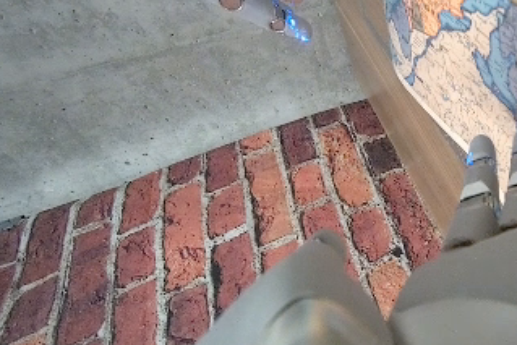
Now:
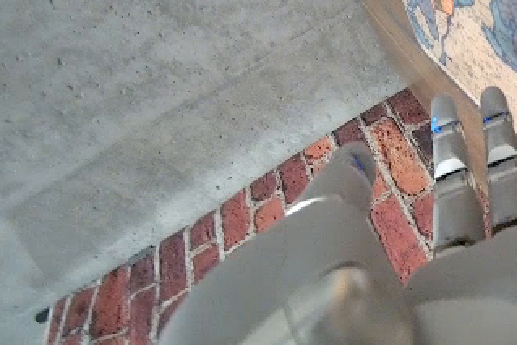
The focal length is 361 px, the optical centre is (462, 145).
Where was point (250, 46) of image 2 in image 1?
[204, 18]
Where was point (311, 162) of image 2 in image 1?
[246, 153]
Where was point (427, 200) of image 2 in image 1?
[369, 214]
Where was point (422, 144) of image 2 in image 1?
[372, 157]
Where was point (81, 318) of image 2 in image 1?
out of view
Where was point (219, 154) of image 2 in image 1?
[140, 123]
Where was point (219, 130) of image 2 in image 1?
[147, 98]
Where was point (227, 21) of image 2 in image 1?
out of view
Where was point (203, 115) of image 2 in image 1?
[131, 78]
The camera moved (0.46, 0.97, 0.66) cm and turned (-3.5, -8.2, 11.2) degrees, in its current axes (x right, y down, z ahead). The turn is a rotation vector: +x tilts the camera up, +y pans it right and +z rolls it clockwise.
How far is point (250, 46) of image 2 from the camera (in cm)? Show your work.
Match in image 1: (204, 18)
Lens distortion: small, but non-square pixels can throw off triangulation
Depth: about 70.5 cm
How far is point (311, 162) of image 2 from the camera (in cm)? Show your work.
Match in image 1: (246, 153)
Lens distortion: small
Without the rotation = (246, 153) rotated by (3.5, 8.2, -11.2) degrees = (314, 165)
Parallax in x = 314 - 311 = 3 px, too small to triangulate
Depth: about 74.8 cm
